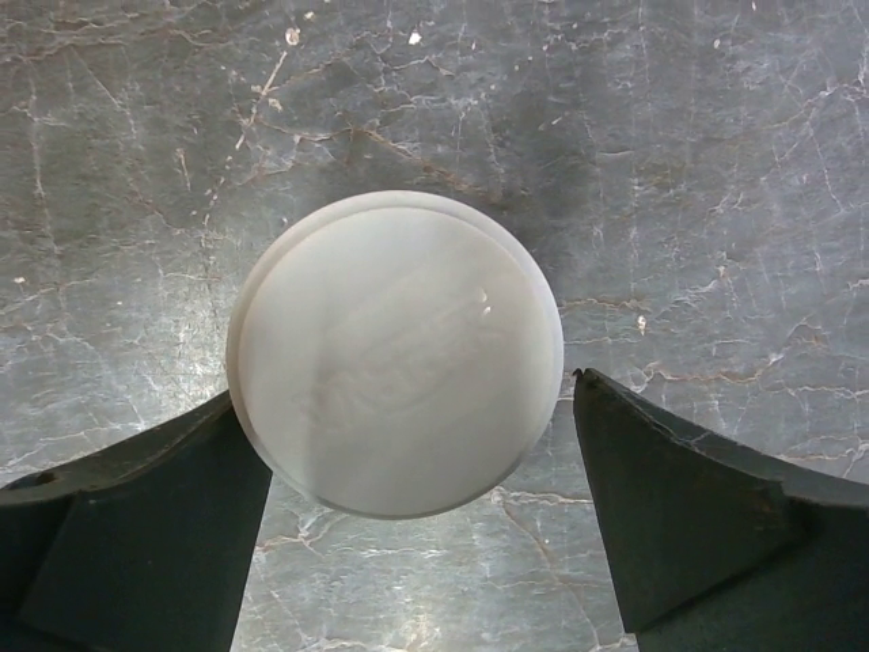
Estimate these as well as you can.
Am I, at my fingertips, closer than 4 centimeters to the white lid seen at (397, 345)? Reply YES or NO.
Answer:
NO
